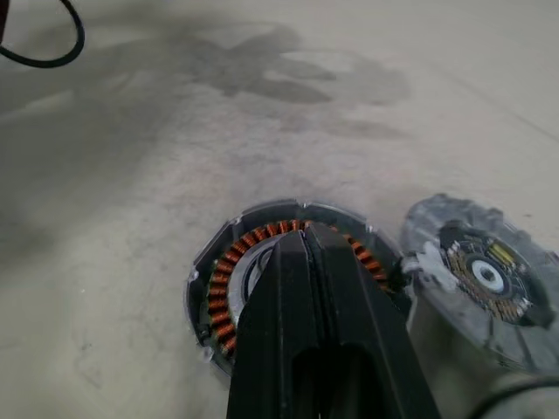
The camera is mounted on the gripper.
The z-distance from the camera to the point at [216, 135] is 9.5 in.
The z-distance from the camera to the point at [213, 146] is 9.2 in.
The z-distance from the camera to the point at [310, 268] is 2.9 in.
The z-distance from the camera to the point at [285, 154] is 9.1 in.
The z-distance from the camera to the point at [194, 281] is 5.7 in.
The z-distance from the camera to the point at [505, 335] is 5.1 in.
